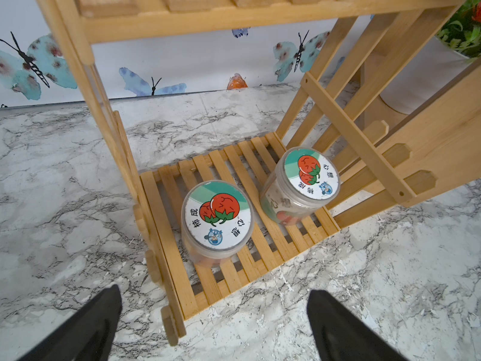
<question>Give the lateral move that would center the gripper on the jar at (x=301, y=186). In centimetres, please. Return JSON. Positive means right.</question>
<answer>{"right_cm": 11.2}</answer>
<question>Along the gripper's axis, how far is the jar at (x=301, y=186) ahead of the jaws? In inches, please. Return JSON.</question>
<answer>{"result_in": 6.5}</answer>
